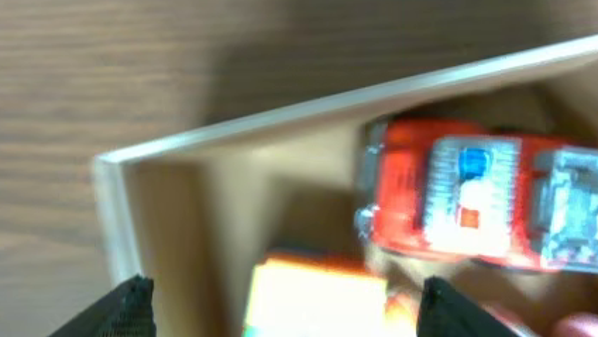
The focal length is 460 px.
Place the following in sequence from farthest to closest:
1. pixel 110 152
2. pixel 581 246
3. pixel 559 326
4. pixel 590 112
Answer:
pixel 110 152
pixel 559 326
pixel 590 112
pixel 581 246

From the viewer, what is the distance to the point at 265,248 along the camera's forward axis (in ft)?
0.772

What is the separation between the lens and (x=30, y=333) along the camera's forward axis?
24.0cm

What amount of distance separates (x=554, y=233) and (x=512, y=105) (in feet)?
0.320

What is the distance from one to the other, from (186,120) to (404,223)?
0.124 metres

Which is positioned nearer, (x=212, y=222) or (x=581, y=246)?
(x=581, y=246)

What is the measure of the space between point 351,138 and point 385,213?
59 mm

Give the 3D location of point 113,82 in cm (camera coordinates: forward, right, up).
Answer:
(24.0, -10.0, 4.6)

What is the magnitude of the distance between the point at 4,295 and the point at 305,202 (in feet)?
0.552

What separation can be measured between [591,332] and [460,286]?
5.4cm

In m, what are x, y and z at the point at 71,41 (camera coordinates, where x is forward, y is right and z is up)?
(0.241, -0.125, 0.069)

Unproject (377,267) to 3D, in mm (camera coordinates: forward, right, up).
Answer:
(233, 38, -49)

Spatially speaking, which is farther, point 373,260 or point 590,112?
point 373,260

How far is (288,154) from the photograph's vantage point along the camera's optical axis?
236mm

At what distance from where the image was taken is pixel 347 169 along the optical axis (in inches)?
9.25

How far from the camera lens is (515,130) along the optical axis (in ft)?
0.761

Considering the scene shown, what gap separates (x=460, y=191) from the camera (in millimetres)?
166

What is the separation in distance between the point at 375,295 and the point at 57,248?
16.9 centimetres

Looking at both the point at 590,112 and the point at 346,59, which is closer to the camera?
the point at 590,112

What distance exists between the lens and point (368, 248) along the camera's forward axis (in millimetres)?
234

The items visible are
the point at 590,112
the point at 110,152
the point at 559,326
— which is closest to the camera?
the point at 590,112

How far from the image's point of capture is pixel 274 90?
9.37 inches

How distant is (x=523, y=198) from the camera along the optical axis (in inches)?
6.57
